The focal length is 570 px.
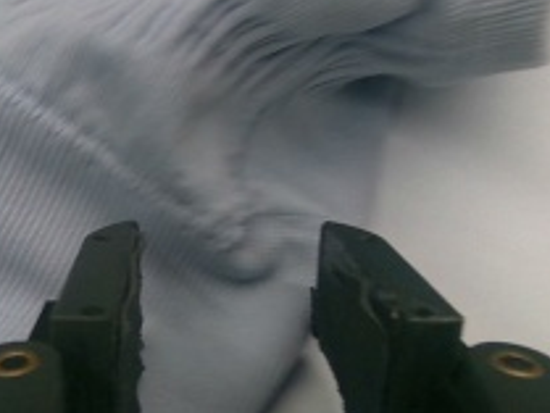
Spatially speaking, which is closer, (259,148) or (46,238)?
(46,238)

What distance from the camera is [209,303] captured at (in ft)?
0.37

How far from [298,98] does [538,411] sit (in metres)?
0.10

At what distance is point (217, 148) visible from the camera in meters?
0.12

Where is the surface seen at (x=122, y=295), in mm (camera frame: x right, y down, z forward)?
(-20, 12, 74)

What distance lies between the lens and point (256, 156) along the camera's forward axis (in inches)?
5.18

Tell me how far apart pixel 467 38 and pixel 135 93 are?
0.07m

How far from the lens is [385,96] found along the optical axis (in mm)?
173

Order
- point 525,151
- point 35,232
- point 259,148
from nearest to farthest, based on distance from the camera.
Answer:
point 35,232
point 259,148
point 525,151

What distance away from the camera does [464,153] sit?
17.3 centimetres

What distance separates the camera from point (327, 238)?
0.314 ft

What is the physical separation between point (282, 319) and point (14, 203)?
59mm

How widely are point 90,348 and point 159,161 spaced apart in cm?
5.3

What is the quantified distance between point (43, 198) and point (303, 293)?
56 millimetres

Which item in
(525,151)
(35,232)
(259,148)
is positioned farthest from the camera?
(525,151)

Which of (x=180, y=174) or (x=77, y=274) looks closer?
(x=77, y=274)

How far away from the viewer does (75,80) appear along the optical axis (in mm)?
114

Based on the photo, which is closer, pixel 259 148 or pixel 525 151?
pixel 259 148

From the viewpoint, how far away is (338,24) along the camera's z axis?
134mm

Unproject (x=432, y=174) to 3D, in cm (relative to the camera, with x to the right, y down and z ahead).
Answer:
(4.3, -0.9, 16.8)

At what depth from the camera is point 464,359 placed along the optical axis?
7.1cm

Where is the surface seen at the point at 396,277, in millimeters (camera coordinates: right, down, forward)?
(16, 10, 81)

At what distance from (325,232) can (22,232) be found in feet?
0.20
